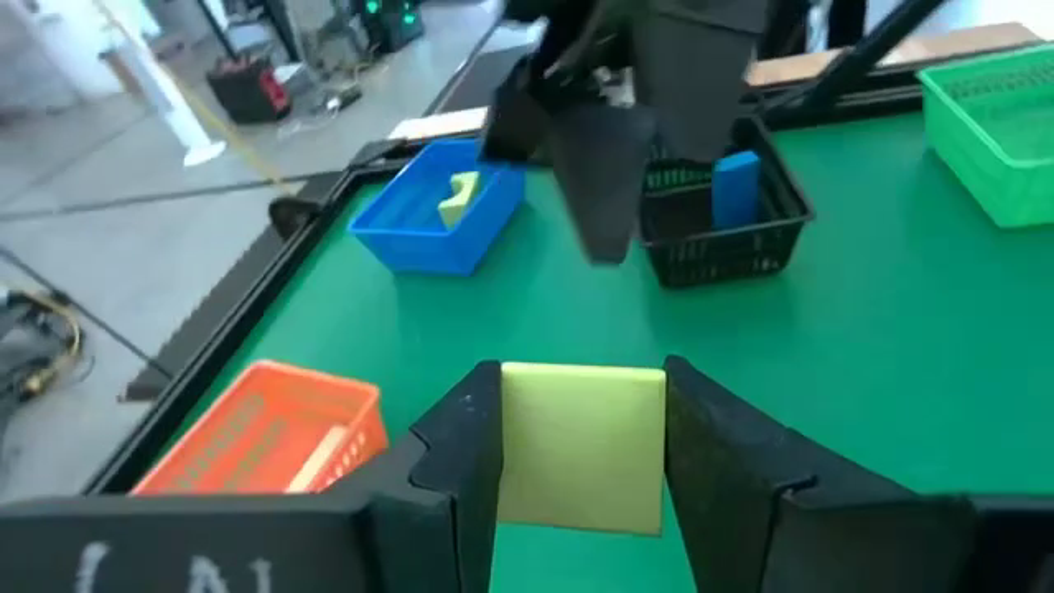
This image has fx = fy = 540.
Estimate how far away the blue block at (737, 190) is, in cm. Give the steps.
True size: about 3.5 cm
Edge pixels: (712, 190), (760, 190)
Size in pixels = 760 - 712 = 48 px
Depth = focal length * true size / size in pixels = 540 * 3.5 / 48 = 39.4 cm
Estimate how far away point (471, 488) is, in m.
0.066
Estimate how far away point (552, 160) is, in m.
0.187
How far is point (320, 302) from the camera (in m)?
0.499
